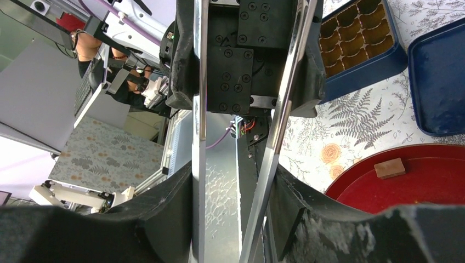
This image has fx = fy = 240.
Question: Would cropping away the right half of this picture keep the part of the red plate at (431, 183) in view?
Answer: no

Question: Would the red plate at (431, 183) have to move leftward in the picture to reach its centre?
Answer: yes

